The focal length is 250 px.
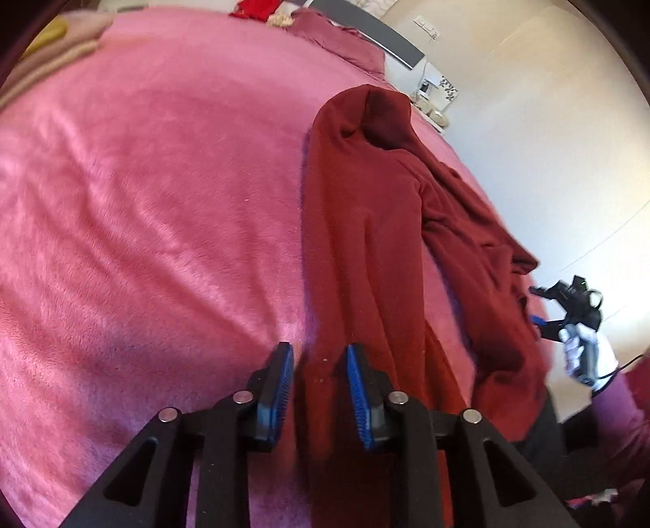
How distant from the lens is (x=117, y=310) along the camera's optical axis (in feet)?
0.257

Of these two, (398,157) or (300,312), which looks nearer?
(300,312)

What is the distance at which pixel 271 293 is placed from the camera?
4.82 inches

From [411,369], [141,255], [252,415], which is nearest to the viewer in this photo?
[252,415]

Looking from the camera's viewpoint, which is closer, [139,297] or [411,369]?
[139,297]

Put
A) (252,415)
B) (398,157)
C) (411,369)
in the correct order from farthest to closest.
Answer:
(398,157) > (411,369) > (252,415)

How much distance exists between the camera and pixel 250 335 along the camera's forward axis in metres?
0.108

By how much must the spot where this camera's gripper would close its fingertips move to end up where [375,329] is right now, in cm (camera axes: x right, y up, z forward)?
(2.9, 1.0, 0.0)

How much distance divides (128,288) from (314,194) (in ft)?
0.420

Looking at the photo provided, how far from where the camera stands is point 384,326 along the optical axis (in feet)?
0.464

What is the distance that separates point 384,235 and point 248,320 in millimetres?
115

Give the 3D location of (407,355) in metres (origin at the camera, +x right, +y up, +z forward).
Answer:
(0.050, -0.043, 0.135)

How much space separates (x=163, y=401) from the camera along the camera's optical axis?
7.6 centimetres

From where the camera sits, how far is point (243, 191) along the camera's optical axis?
0.463ft

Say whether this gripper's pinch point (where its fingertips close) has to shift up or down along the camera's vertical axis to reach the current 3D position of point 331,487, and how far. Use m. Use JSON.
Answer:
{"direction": "down", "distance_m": 0.061}

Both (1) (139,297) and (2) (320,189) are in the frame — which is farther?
(2) (320,189)

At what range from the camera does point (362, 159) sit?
0.228 m

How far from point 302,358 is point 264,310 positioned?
2.9 centimetres

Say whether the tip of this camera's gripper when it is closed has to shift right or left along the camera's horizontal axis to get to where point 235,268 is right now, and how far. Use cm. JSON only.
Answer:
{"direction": "left", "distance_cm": 4.2}

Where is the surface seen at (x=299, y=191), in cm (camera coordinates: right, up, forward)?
(-1.5, 6.4, 16.8)

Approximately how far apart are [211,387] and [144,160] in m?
0.135

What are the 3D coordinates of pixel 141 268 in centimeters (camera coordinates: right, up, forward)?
(-8.1, 0.6, 9.2)

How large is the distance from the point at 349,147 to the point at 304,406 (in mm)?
234

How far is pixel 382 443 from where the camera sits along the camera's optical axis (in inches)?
2.45

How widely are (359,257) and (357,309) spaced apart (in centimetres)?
3.7

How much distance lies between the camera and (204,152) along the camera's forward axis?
0.455ft

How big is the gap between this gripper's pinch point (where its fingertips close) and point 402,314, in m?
0.054
